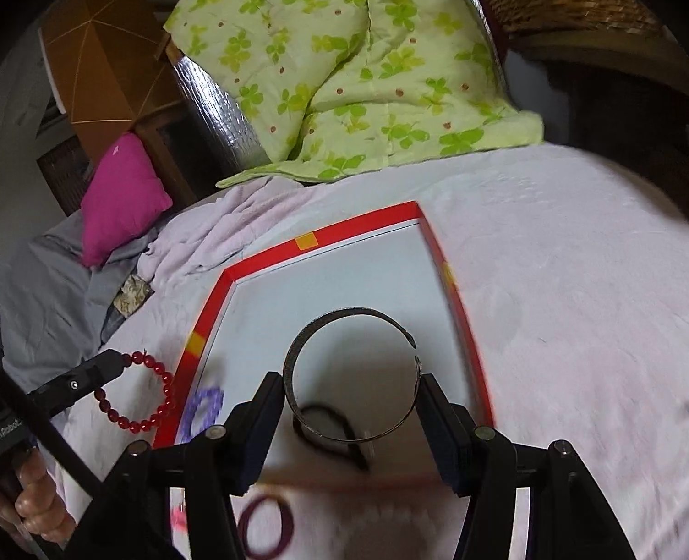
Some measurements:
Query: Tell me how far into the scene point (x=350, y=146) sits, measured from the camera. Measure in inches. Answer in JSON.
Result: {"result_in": 24.3}
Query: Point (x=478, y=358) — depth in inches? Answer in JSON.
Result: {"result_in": 5.8}
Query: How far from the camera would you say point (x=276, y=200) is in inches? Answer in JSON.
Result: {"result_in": 20.5}
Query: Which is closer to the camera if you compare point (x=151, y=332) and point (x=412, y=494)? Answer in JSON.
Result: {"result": "point (x=412, y=494)"}
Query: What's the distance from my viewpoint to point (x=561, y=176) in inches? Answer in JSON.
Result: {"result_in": 12.0}
